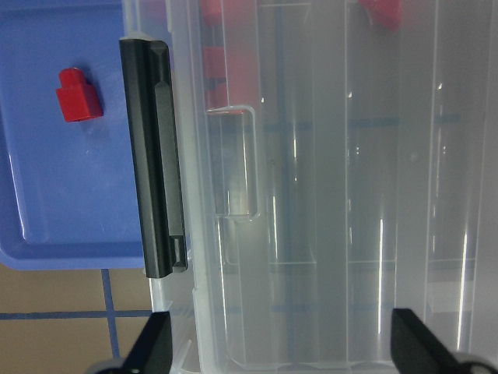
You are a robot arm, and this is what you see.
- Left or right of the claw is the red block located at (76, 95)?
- left
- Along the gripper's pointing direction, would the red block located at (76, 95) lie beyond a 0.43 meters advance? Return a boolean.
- false
